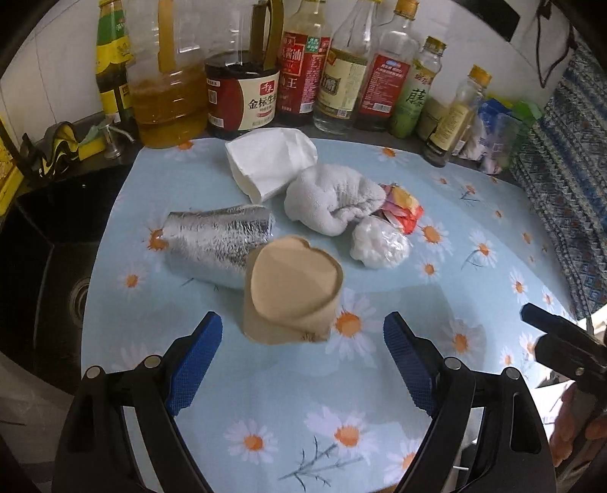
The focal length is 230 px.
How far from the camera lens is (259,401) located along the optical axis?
152 millimetres

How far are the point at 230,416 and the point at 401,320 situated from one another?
0.145 m

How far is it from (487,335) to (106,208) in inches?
19.46

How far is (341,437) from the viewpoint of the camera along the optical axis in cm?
14.5

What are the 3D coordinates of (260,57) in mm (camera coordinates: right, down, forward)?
(-51, -230, 200)

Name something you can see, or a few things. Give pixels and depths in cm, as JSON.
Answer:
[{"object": "brown paper cup", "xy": [292, 290], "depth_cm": 12.4}, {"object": "worktop", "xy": [379, 398], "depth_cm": 16.4}]

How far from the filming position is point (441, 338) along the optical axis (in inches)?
7.78

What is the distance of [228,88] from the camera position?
21.8 cm

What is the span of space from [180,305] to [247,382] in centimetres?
8.6

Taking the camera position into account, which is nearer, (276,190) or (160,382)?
(160,382)

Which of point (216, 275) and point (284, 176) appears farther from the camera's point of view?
point (284, 176)

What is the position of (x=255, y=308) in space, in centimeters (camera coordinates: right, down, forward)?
(-2.6, 3.0, 12.3)

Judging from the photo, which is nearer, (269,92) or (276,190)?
(276,190)

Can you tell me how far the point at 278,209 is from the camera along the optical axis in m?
0.241

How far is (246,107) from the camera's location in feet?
0.809

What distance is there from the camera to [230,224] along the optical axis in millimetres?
159

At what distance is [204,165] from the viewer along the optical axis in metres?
0.258

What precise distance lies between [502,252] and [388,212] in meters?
0.239
